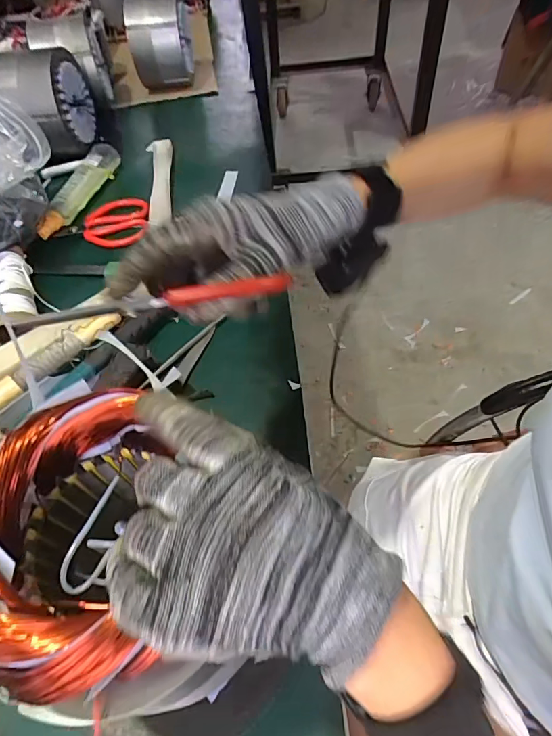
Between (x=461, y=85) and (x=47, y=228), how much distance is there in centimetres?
246.4

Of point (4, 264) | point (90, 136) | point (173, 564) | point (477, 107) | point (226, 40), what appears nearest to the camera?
point (173, 564)

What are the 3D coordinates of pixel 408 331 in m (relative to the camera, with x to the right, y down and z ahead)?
(0.433, -0.121, 1.414)

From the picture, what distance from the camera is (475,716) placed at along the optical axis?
0.600 ft

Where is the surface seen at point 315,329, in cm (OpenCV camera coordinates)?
(11.9, -11.7, 130.1)

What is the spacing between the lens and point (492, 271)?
163.9 centimetres

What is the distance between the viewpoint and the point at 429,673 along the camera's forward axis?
18.6 centimetres

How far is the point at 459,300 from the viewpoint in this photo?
4.719ft

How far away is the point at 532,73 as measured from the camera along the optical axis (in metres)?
2.043

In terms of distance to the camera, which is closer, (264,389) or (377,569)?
(377,569)

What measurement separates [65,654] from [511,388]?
56.4cm

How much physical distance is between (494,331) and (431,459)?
3.054ft

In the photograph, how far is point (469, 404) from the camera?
4.018ft

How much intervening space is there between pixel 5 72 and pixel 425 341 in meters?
1.188

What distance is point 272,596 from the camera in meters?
0.169

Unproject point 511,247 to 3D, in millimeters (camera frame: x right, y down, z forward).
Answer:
(869, -443, 1592)

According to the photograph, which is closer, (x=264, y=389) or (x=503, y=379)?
(x=264, y=389)

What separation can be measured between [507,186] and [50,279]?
0.546m

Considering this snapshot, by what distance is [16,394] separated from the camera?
1.459 ft

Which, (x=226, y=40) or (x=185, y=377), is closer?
(x=185, y=377)

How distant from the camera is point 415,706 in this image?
0.184 m

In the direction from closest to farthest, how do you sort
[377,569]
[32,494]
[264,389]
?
[377,569]
[32,494]
[264,389]

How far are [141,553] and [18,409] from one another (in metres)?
0.351
